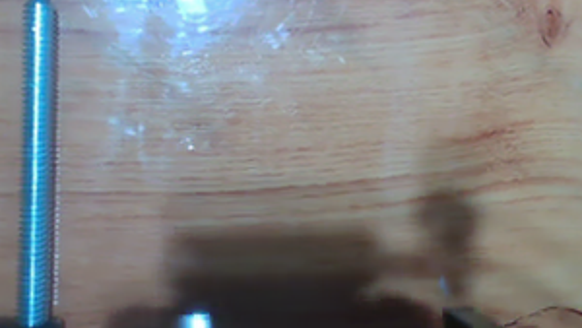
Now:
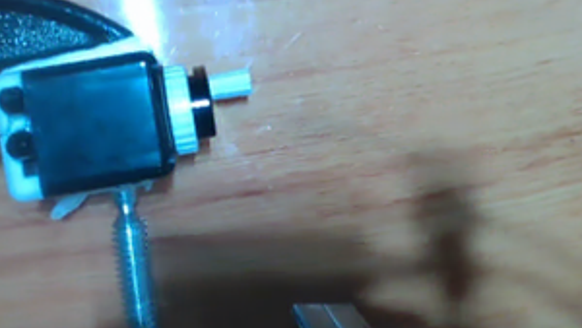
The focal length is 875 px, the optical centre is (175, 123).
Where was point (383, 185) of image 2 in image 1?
[273, 13]
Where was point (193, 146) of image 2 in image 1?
out of view
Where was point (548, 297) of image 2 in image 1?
[403, 135]
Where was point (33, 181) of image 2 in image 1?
out of view
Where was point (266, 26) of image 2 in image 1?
out of view
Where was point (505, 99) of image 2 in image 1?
out of view
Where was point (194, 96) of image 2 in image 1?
out of view
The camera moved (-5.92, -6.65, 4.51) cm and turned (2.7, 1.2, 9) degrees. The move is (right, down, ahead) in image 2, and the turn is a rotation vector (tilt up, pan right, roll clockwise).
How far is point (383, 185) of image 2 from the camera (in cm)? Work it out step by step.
Same point in image 1: (273, 13)
Lens distortion: small
With the camera's turn undone = (273, 13) rotated by (-2.7, -1.2, -9) degrees = (239, 42)
Shift in x = 239 - 383 = -144 px
Pixels from centre = 239 - 175 = 64 px
Depth = (focal length · move right - pixels from centre · move ahead) / shift = (875 · (-5.92) - 64 · 4.51) / (-144) = (-5180 - 288.64) / (-144) = -5468.64 / (-144) = 38.0 cm
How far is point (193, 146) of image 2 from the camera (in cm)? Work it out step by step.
Same point in image 1: out of view, so can't triangulate
Depth by eye ≈ 31.3 cm
